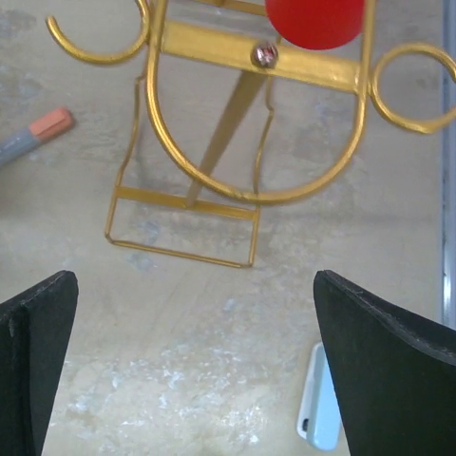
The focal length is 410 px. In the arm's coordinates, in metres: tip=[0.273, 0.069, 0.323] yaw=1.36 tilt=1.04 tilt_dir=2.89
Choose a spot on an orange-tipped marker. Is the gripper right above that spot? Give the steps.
Orange-tipped marker: pixel (56, 123)
Going straight down, the gripper lands at: (181, 287)
Offset right in the picture ≈ -0.140 m
Offset up in the picture ≈ 0.181 m
Picture right, in the arm's axes = (cos(yaw), sin(yaw)) = (cos(1.36), sin(1.36)) = (0.209, 0.978)
Picture up, in the arm's axes = (-sin(yaw), cos(yaw)) = (-0.978, 0.209)
Move = offset right * picture right + offset up * picture up = -0.140 * (0.209, 0.978) + 0.181 * (-0.978, 0.209) = (-0.206, -0.099) m
New position = tip + move = (0.273, 0.069) + (-0.206, -0.099) = (0.067, -0.030) m
Length of the move = sqrt((-0.206)^2 + (-0.099)^2) = 0.229 m
Lined up (within 0.02 m)? 0.229 >= 0.02, so no
